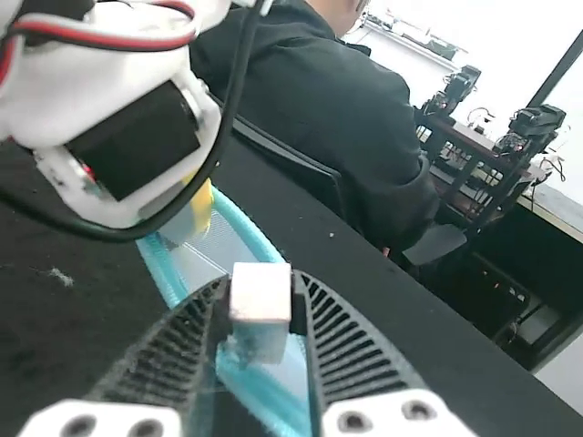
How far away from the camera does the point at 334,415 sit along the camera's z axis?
0.246 feet

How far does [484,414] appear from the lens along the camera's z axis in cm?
33.1

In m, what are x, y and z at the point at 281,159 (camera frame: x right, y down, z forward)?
(-0.006, -0.071, 0.536)

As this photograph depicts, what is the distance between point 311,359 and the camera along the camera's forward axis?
0.305ft

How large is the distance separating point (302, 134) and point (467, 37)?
1.225m

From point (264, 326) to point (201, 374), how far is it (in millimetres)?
35

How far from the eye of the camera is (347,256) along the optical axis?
43.6 centimetres

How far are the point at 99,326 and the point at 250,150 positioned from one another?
339 millimetres

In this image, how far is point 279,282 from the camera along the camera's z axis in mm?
123

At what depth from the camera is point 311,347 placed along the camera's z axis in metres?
0.097

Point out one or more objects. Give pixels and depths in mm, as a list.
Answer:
- eraser [260, 293]: 122 mm

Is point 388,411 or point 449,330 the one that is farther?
point 449,330

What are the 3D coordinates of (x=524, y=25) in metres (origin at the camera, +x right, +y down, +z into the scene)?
(0.810, -0.646, 1.407)

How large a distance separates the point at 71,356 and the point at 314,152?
1.368ft

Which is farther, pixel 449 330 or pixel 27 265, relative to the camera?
pixel 449 330

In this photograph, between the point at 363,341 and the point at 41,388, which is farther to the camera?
the point at 41,388

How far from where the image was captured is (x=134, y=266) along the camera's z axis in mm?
297

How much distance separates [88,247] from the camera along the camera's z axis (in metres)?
0.294
